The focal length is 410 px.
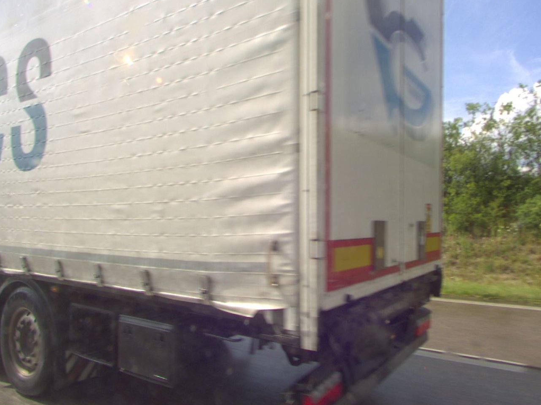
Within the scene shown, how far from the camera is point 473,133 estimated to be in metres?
18.1

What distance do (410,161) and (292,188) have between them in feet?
2.99

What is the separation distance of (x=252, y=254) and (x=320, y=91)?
870 mm

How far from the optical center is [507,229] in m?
14.5

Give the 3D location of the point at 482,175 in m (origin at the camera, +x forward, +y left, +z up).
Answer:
(15.74, -8.25, 1.01)

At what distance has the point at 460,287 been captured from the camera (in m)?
3.61

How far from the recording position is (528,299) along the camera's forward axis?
300 inches

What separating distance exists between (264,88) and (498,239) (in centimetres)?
1430

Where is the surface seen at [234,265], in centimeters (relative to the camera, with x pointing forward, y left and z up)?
(217, 19, -32)

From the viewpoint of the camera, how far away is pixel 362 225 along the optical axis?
2.01 meters

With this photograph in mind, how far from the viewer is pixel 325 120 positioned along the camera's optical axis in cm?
200

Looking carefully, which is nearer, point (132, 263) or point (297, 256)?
point (297, 256)

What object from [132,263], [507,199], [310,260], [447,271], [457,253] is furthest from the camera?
[507,199]

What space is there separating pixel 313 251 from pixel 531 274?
12.9m

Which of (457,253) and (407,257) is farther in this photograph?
(457,253)

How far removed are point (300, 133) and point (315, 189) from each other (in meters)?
0.29

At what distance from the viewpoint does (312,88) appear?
2.02 m

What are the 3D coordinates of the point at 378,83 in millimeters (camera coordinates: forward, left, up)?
(1996, -521, 551)

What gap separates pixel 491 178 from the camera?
52.8 ft

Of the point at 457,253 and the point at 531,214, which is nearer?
the point at 457,253

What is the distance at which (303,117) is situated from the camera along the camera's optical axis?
206 cm

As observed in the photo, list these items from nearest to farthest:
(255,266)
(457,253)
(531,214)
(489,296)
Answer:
1. (255,266)
2. (457,253)
3. (489,296)
4. (531,214)

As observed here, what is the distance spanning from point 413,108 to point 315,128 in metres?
0.92
